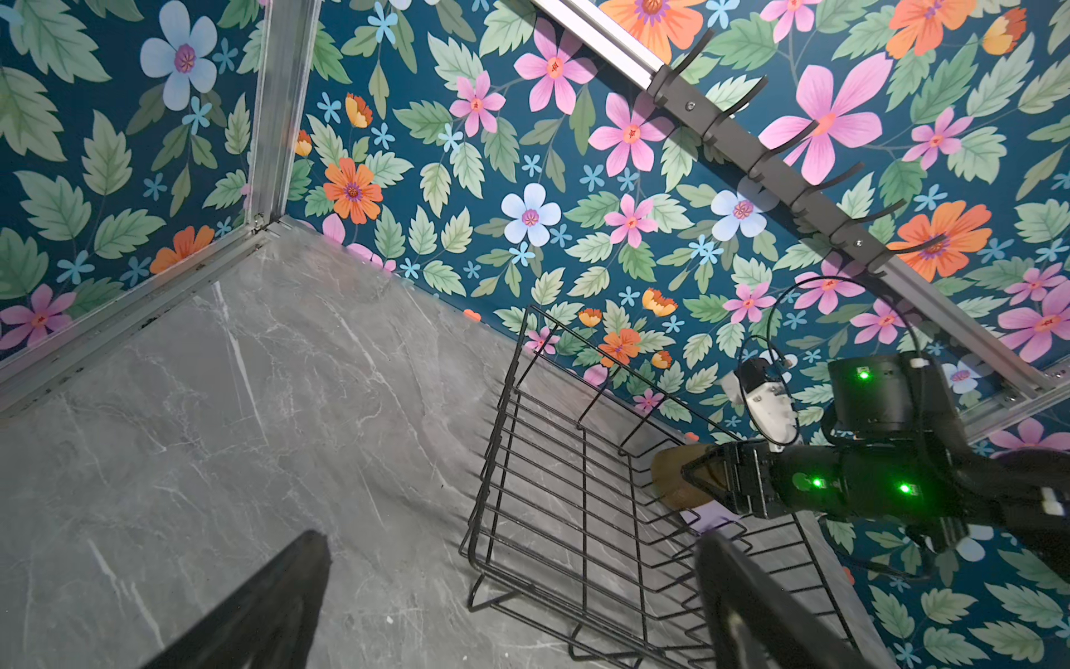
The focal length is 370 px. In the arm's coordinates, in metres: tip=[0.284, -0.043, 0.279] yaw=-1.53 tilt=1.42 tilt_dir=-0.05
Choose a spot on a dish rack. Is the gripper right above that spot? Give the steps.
Dish rack: pixel (577, 549)
Where the gripper would land: below the picture
Gap right in the picture ≈ 0.236 m
Gap up in the picture ≈ 0.162 m
Picture right, in the arm's axes = (cos(yaw), sin(yaw)) = (cos(-1.53), sin(-1.53)) = (0.041, -0.999)
Picture up, in the arm's axes = (-sin(yaw), cos(yaw)) = (0.999, 0.041)
Move = gap right * picture right + gap up * picture up = 0.236 * (0.041, -0.999) + 0.162 * (0.999, 0.041) = (0.172, -0.229) m
Goal = tip + move = (0.284, -0.043) + (0.172, -0.229) = (0.456, -0.272) m
Length of the move = sqrt(0.172^2 + (-0.229)^2) = 0.286 m
Lined up (within 0.02 m)? 0.286 >= 0.02, so no
